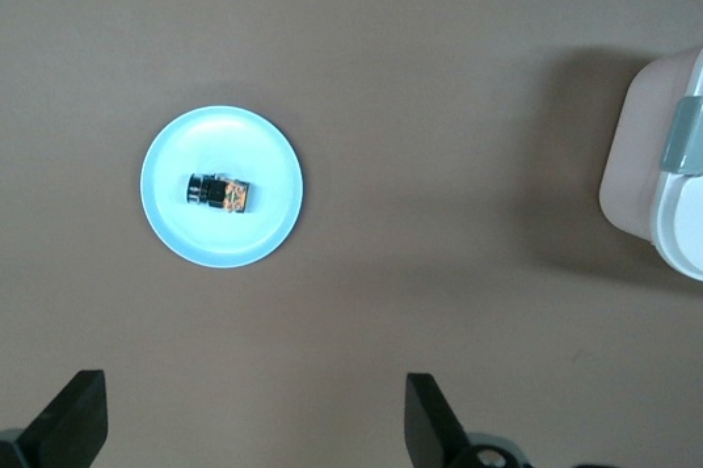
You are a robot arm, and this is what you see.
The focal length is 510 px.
**If this picture were projected onto a screen, which side would the orange switch be on for the audience in front: left or right?**
left

**If a plan requires the orange switch to be left of the gripper in the camera view, is that requirement met?**
yes

